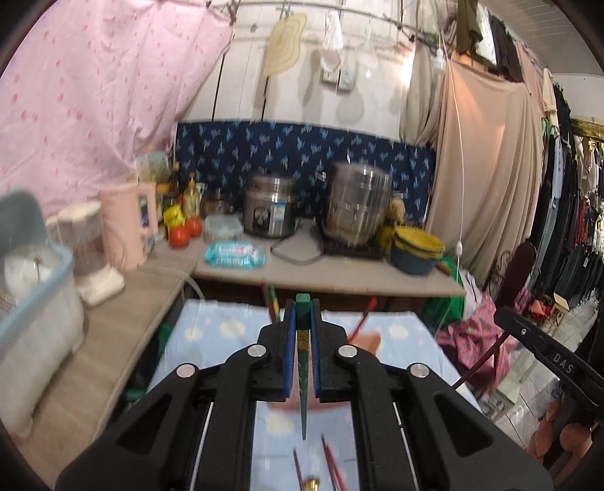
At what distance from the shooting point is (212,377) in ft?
0.217

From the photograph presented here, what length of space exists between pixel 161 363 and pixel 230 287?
1.442 feet

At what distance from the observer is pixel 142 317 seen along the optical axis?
0.413 m

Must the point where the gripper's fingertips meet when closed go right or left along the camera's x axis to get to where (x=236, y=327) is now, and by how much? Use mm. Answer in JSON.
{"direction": "left", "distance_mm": 157}

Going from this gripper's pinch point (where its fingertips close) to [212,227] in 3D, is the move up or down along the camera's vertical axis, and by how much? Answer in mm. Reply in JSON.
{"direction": "up", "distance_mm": 102}

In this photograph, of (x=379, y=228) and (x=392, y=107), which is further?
(x=392, y=107)

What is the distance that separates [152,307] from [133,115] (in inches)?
30.95

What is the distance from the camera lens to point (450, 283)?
0.853 metres

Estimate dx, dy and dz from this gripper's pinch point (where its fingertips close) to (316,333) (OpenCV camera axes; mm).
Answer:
(6, 3, -37)

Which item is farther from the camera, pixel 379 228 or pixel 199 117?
pixel 199 117

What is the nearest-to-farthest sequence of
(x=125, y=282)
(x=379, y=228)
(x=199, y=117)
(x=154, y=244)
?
1. (x=125, y=282)
2. (x=154, y=244)
3. (x=379, y=228)
4. (x=199, y=117)

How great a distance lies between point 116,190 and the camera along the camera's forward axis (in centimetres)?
46.8

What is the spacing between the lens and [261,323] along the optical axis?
1.796 ft

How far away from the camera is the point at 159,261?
63.9cm

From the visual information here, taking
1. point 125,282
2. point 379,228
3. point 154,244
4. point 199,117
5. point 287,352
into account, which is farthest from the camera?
point 199,117

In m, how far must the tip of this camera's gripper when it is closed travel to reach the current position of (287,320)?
0.025

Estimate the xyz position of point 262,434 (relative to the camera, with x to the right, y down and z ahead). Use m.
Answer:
(-0.067, 0.312, 0.285)

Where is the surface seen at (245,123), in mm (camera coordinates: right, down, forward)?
(-288, -615, 1037)

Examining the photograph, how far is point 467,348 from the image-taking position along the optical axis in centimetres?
82.0

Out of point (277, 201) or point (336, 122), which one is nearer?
point (277, 201)

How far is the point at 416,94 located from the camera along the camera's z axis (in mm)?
1015

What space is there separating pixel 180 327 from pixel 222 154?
3.062 feet

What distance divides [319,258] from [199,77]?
3.689ft

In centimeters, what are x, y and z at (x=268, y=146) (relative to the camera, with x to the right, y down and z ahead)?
(-17.2, -50.1, 109.5)

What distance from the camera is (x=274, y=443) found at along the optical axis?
0.891ft

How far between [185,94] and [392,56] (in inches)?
48.09

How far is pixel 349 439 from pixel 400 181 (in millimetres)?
1197
